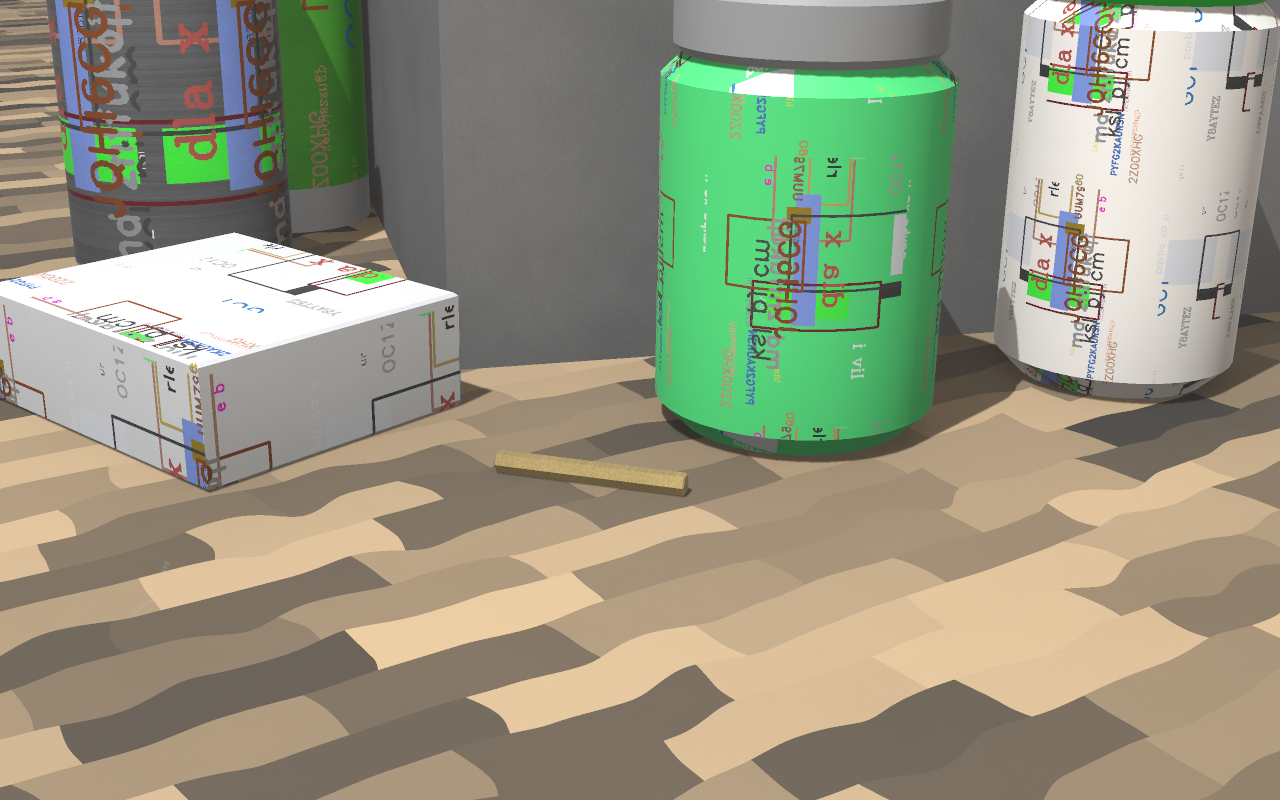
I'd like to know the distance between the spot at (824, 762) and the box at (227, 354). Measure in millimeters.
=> about 157 millimeters
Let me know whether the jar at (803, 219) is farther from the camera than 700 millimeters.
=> no
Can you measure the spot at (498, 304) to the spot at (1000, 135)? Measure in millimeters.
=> about 143 millimeters
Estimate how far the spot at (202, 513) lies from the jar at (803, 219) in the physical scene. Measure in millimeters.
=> about 137 millimeters
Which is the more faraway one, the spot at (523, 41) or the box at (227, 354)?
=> the spot at (523, 41)
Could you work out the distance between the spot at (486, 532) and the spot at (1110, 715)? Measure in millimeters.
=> about 125 millimeters
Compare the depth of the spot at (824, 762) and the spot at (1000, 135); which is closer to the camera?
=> the spot at (824, 762)
